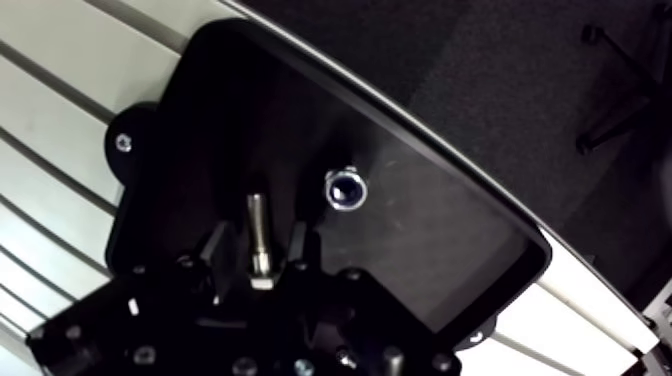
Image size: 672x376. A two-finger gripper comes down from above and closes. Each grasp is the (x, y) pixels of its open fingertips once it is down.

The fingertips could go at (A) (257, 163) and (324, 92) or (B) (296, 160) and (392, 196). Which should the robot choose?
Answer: B

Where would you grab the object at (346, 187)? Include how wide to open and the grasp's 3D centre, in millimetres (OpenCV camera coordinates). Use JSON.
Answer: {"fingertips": [[300, 179], [391, 178]], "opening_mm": 40, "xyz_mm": [6, -8, 168]}

